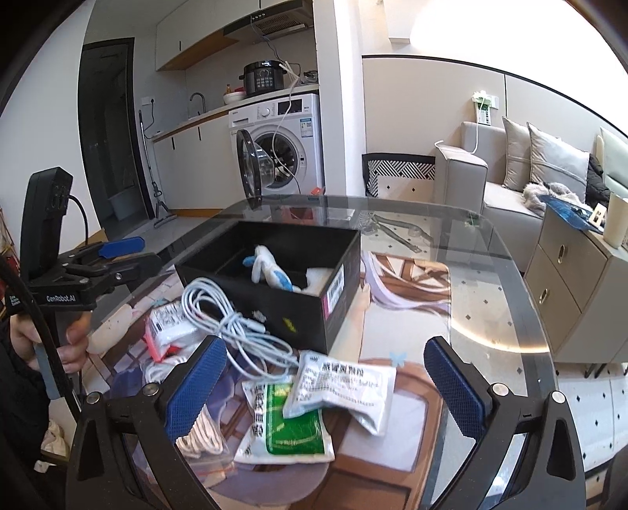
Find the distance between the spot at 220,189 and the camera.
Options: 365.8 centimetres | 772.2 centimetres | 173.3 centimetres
173.3 centimetres
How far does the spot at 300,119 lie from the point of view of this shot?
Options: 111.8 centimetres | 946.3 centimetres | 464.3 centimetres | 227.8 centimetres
111.8 centimetres
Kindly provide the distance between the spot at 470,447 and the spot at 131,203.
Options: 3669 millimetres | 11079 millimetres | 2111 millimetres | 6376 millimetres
3669 millimetres
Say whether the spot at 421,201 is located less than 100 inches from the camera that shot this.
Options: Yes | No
Yes
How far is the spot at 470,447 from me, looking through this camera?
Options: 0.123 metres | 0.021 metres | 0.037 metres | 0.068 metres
0.123 metres
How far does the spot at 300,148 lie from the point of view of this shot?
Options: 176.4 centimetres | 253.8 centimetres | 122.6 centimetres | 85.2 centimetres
122.6 centimetres
